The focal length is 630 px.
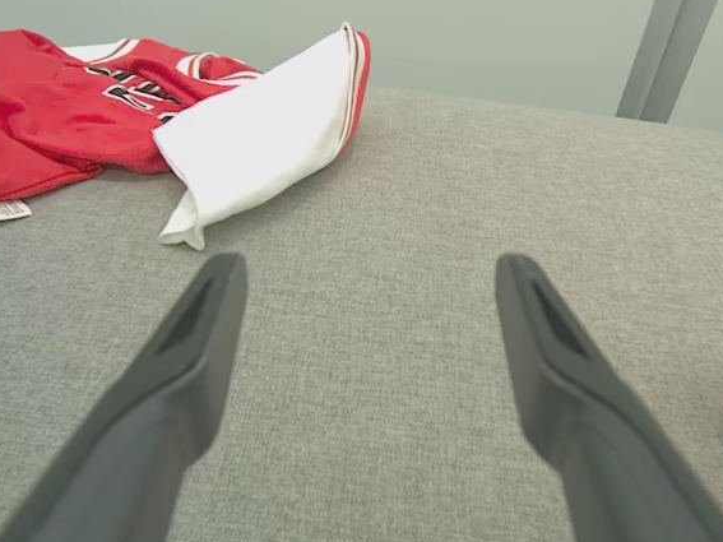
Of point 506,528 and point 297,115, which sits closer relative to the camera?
point 506,528

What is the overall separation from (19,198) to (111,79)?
0.099m

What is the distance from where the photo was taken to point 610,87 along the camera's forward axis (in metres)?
0.696

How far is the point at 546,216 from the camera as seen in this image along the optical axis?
31.9 cm

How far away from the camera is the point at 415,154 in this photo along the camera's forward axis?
1.168 ft

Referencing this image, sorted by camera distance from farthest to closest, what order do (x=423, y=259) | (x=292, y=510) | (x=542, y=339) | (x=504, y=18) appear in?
1. (x=504, y=18)
2. (x=423, y=259)
3. (x=292, y=510)
4. (x=542, y=339)

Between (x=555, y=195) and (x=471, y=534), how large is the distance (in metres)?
0.202

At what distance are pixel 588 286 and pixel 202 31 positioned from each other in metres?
0.567

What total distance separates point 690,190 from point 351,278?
8.89 inches

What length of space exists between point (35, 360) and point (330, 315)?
11.0cm

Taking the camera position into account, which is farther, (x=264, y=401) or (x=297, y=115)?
(x=297, y=115)

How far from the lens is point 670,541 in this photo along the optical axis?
64 millimetres

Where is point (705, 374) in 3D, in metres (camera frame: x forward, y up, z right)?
(0.251, -0.041, 0.138)

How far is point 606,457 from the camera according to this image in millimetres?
74

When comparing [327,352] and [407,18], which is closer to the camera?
[327,352]

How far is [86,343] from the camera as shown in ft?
0.751

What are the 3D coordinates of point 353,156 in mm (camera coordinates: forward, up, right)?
(349, 66, -4)

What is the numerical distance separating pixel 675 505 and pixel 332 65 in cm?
28.0

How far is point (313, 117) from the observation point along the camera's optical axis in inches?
11.81

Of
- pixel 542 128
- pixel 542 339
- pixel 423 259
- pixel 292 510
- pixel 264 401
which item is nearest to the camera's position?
pixel 542 339

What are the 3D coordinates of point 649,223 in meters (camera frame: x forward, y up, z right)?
(0.328, 0.025, 0.152)

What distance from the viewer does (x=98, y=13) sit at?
679 millimetres

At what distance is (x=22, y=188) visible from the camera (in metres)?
0.287
